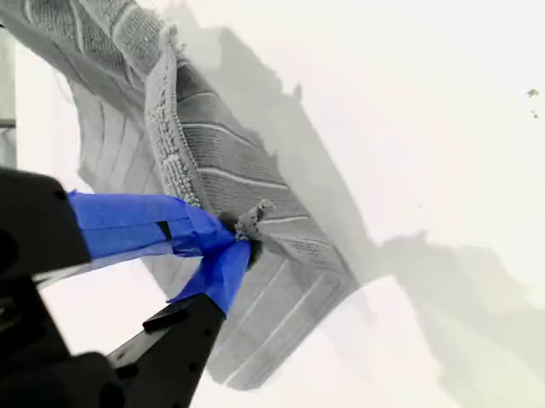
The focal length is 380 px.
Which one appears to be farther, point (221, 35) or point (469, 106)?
point (221, 35)

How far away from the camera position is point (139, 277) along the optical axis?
1.172 ft

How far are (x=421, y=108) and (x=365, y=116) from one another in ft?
0.095

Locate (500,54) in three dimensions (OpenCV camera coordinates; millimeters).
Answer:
(96, -64, 165)

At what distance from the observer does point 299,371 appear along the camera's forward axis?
0.259m

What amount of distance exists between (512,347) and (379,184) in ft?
0.324

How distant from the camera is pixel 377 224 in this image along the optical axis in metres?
0.212

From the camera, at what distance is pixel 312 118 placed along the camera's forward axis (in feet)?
0.749

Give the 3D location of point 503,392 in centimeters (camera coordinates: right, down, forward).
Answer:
(10.8, 9.0, 18.3)

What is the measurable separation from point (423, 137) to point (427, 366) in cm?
12.0

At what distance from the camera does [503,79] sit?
167 mm

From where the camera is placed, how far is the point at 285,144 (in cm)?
24.2

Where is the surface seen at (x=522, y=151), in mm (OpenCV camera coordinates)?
(108, -23, 168)

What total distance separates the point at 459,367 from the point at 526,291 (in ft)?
0.172

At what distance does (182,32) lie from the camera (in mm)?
274

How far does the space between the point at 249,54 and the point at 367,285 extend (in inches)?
6.26

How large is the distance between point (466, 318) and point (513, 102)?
4.07 inches

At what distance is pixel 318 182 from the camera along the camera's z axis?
9.11 inches

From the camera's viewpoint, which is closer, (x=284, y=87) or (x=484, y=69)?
(x=484, y=69)

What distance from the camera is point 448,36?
175mm
